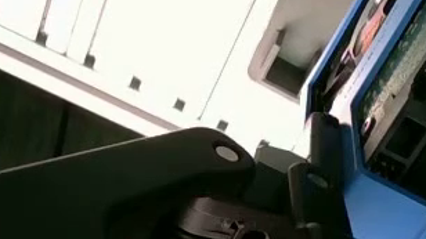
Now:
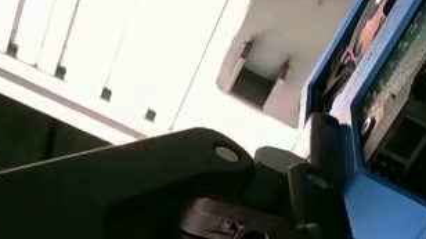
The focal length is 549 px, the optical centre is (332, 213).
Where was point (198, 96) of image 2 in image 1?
[228, 85]
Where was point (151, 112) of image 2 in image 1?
[180, 102]
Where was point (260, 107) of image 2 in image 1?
[295, 95]
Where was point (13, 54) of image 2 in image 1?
[42, 42]
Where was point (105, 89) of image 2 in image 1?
[135, 78]
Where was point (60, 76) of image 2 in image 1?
[89, 65]
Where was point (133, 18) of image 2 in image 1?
[164, 6]
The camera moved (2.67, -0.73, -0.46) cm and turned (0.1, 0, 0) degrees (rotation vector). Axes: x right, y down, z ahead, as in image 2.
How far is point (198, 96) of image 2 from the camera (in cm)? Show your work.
Same point in image 1: (228, 85)
Lens distortion: small
Without the rotation = (228, 85) rotated by (-0.1, 0, 0) degrees = (228, 86)
Parallax in x = 228 - 198 = 30 px
Pixels from centre = 228 - 332 = -104 px
Depth = (focal length * move right - pixels from centre * move ahead) / parallax = (549 * 2.67 - (-104) * (-0.46)) / 30 = (1465.83 - 47.84) / 30 = 1417.99 / 30 = 47.3 cm
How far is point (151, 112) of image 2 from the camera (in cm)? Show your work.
Same point in image 1: (180, 102)
Lens distortion: small
Without the rotation = (180, 102) rotated by (-0.1, 0, 0) degrees = (180, 103)
Parallax in x = 180 - 151 = 29 px
Pixels from centre = 180 - 332 = -152 px
Depth = (focal length * move right - pixels from centre * move ahead) / parallax = (549 * 2.67 - (-152) * (-0.46)) / 29 = (1465.83 - 69.92) / 29 = 1395.91 / 29 = 48.1 cm
